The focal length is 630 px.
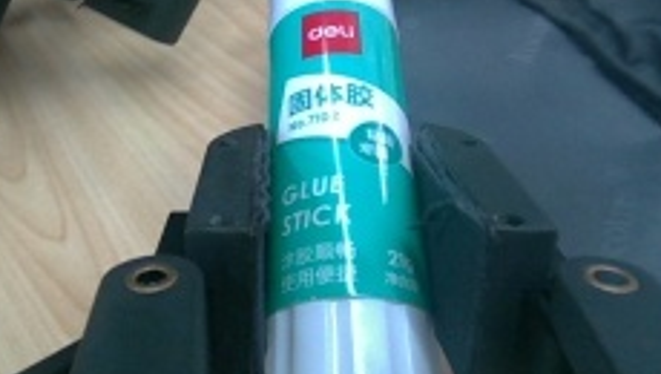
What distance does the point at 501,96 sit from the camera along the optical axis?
0.733 ft

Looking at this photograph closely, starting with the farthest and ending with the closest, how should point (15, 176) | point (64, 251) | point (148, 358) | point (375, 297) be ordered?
point (15, 176)
point (64, 251)
point (375, 297)
point (148, 358)

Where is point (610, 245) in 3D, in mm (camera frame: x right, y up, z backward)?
(79, -16, -183)

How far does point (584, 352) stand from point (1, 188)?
0.23 m

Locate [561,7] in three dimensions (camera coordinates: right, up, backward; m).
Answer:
(0.090, 0.071, -0.247)

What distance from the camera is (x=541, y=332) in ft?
0.25

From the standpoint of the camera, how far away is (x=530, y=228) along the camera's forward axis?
7.4 cm

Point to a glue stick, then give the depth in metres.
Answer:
(346, 174), 0.091 metres

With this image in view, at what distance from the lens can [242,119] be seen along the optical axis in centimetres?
24.3

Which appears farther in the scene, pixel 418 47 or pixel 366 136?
pixel 418 47

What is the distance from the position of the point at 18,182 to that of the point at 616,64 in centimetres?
22.5

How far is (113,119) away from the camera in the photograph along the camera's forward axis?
0.25 meters

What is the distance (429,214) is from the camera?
89 millimetres

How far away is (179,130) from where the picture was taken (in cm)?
24.3

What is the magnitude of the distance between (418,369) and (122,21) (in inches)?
7.91

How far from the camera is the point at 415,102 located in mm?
224

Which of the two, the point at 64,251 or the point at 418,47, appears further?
the point at 418,47

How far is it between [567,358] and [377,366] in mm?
22
